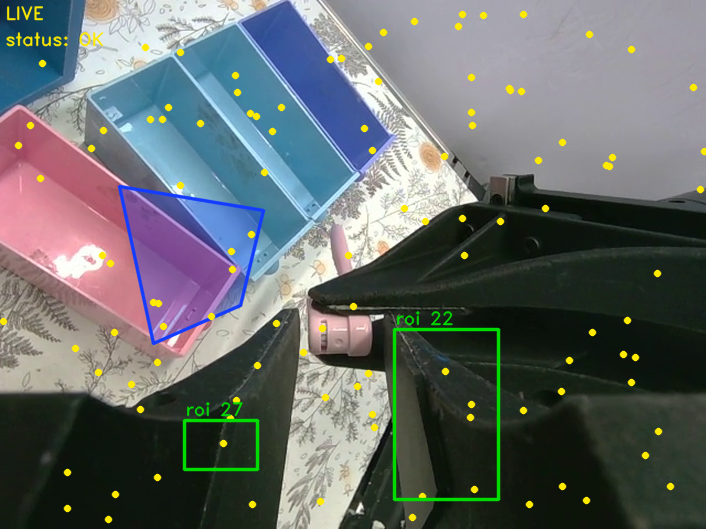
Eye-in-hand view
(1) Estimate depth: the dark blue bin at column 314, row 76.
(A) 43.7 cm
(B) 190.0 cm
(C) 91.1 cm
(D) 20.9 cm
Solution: (A) 43.7 cm
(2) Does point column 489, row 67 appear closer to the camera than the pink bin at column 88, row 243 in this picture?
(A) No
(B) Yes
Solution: (A) No
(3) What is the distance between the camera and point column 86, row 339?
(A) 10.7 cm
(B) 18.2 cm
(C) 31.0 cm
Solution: (C) 31.0 cm
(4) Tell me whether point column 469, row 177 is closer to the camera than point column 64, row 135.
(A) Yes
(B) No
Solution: (B) No
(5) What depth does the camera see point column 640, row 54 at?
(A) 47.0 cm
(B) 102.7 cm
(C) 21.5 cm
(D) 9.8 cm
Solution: (A) 47.0 cm
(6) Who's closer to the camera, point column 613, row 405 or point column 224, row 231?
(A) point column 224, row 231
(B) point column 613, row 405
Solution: (B) point column 613, row 405
